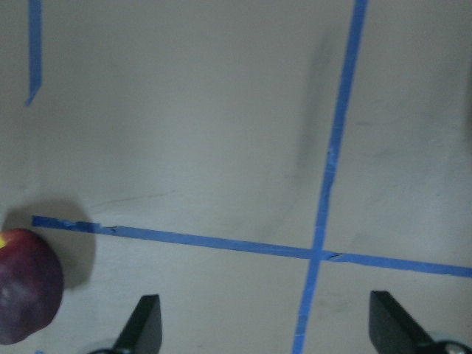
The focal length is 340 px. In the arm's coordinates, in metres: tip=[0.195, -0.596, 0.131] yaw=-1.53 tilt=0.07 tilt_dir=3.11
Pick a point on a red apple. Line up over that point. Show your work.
Red apple: pixel (32, 278)
Where the gripper would land: (252, 215)
Error right in the picture ≈ -0.169 m
Error up in the picture ≈ -0.033 m
Picture right, in the arm's axes = (cos(yaw), sin(yaw)) = (cos(-1.53), sin(-1.53)) = (0.041, -0.999)
Picture up, in the arm's axes = (-sin(yaw), cos(yaw)) = (0.999, 0.041)
Move = error right × picture right + error up × picture up = -0.169 × (0.041, -0.999) + (-0.033) × (0.999, 0.041) = (-0.040, 0.167) m
Goal = tip + move = (0.195, -0.596) + (-0.040, 0.167) = (0.155, -0.429) m
Length of the move = √((-0.040)² + 0.167²) = 0.172 m
Lined up to begin with (within 0.02 m)? 0.172 ≥ 0.02, so no
